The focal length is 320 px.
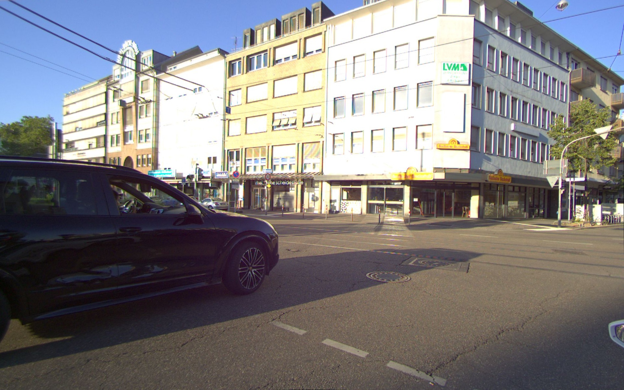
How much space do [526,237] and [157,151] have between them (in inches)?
1685

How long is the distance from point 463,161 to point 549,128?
1459 cm

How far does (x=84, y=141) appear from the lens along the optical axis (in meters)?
54.4

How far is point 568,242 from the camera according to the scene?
11.1 meters

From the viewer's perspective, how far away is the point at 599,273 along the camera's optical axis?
646cm

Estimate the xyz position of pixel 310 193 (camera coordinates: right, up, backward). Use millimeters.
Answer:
(-345, 305, -29673)

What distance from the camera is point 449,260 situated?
7198 millimetres

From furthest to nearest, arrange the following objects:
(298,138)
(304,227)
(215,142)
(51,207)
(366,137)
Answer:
(215,142) > (298,138) > (366,137) > (304,227) > (51,207)

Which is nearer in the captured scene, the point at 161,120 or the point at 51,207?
the point at 51,207

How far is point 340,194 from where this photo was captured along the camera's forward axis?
27.4 meters

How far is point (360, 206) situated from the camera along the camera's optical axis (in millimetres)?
26255

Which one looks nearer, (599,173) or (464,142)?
(464,142)

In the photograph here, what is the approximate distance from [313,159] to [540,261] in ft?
75.0

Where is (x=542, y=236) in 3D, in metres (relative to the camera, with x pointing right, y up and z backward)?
(9.50, -1.56, -13.30)

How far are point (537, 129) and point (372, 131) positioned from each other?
15957 mm

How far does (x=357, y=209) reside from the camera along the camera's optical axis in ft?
87.5

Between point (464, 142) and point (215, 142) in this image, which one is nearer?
point (464, 142)

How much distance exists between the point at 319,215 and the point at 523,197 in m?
18.5

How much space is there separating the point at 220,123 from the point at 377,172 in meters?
20.5

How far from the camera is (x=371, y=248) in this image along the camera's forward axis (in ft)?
28.4

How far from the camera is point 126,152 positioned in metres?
46.4

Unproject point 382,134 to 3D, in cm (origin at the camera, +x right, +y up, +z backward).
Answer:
(540, 477, -2531)

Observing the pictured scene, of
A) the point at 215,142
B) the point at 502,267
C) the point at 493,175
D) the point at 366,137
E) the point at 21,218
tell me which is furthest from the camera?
the point at 215,142
